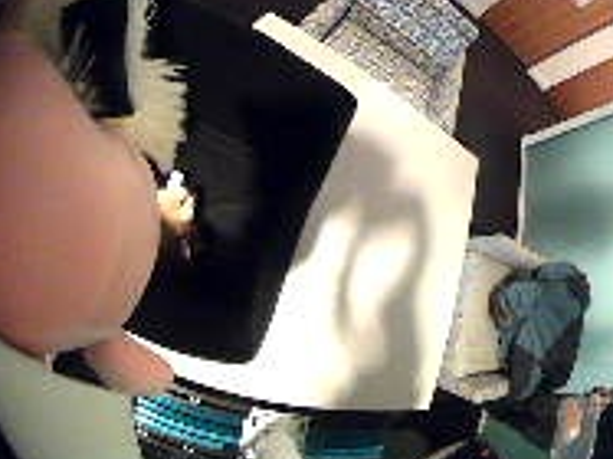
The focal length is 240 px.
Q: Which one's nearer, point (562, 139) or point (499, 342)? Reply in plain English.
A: Point (562, 139) and point (499, 342) differ in depth, and the closer of them is point (499, 342).
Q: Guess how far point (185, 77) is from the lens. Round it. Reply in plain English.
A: In camera coordinates, point (185, 77) has a depth of 35 centimeters.
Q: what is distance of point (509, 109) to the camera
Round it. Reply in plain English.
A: The camera's distance to point (509, 109) comes out to 209 centimeters.
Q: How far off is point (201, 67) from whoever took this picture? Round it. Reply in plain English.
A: Point (201, 67) lies at roughly 31 centimeters from the camera.
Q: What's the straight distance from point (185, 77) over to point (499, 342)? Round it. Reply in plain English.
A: The 3D distance between point (185, 77) and point (499, 342) comes to 163 centimeters.
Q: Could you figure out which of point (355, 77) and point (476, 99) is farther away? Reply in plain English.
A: Between point (476, 99) and point (355, 77), the one that lies farther from the camera is point (476, 99).
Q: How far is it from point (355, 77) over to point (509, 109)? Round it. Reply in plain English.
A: The straight-line distance between point (355, 77) and point (509, 109) is 293 centimeters.
